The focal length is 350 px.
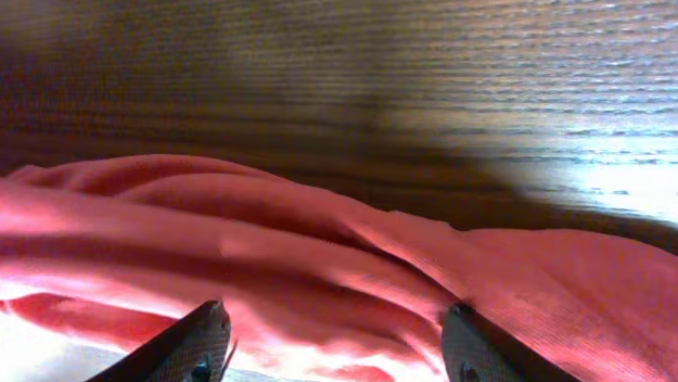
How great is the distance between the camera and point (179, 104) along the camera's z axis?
0.151 metres

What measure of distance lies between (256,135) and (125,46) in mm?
70

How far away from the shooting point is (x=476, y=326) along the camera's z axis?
78mm

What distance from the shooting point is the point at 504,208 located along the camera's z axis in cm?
12.5

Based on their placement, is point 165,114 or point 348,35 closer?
point 348,35

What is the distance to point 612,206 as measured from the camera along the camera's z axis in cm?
11.4

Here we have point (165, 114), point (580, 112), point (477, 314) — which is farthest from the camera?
point (165, 114)

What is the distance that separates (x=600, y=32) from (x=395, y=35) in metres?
0.057

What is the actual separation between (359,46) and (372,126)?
2.8cm

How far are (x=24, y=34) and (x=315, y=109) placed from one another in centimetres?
15.0

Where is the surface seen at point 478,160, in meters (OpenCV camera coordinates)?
(0.048, -0.011, 0.121)

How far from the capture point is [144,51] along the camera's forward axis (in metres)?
0.146

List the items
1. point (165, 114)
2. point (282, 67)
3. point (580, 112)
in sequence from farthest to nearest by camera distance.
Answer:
1. point (165, 114)
2. point (282, 67)
3. point (580, 112)

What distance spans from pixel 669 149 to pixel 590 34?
41 millimetres

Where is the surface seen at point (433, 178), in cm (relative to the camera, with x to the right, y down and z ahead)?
(3.4, -0.5, 12.9)

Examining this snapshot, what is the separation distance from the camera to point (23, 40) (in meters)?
0.165

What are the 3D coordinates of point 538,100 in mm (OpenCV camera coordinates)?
(61, -28, 109)

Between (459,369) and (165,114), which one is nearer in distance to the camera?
(459,369)

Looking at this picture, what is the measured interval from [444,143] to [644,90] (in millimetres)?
56

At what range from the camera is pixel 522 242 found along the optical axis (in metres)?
0.116

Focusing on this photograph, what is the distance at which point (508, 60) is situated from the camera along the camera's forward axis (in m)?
0.107

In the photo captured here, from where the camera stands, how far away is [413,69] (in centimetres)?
11.6

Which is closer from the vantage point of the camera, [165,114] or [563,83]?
[563,83]
